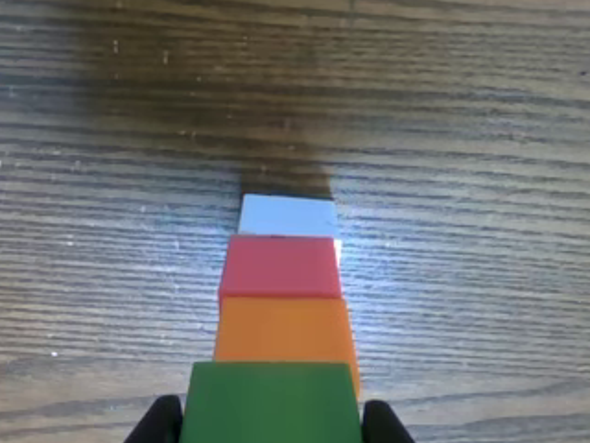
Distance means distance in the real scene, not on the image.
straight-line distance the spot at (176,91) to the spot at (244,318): 7.1 cm
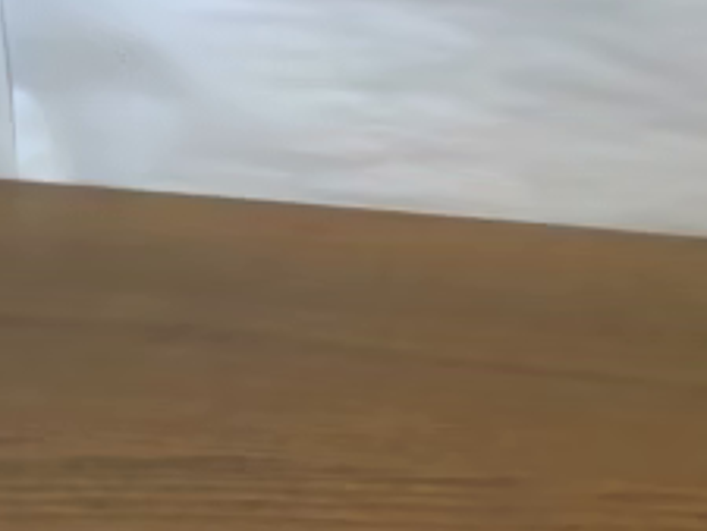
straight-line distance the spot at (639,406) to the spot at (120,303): 25.6 cm
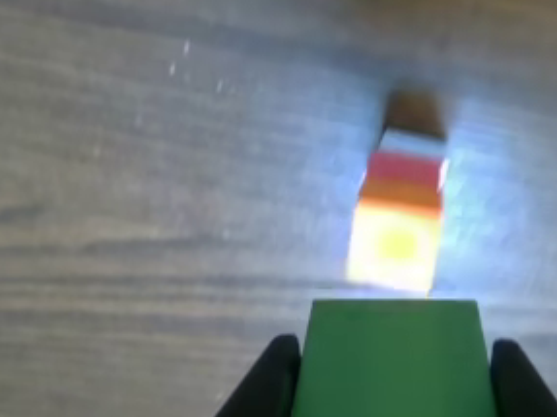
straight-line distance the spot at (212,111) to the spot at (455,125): 9.9 cm
